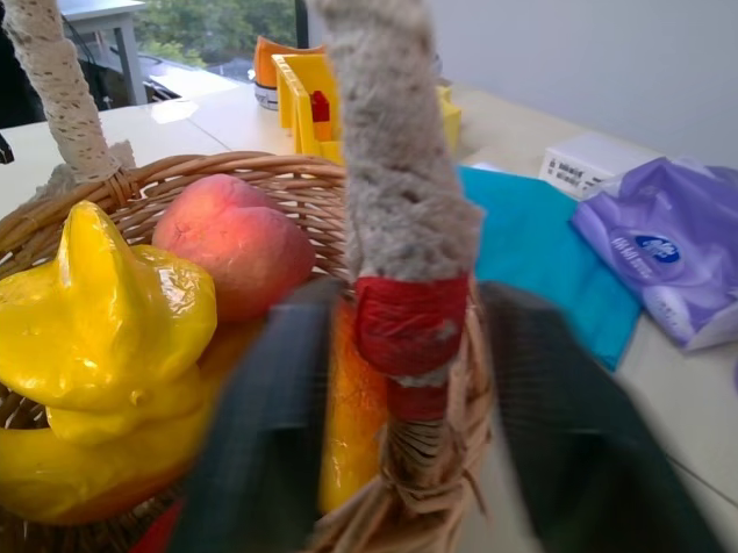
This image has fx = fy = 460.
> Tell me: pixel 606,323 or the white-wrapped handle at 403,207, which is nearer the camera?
It's the white-wrapped handle at 403,207.
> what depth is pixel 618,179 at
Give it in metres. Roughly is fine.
0.34 m, roughly.
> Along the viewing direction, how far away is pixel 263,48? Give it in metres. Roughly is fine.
Roughly 0.55 m from the viewpoint.
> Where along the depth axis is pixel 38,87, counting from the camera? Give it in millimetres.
I'd say 165 mm.
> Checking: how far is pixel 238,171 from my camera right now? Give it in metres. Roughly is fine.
About 0.22 m.
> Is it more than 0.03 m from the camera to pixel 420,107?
Yep
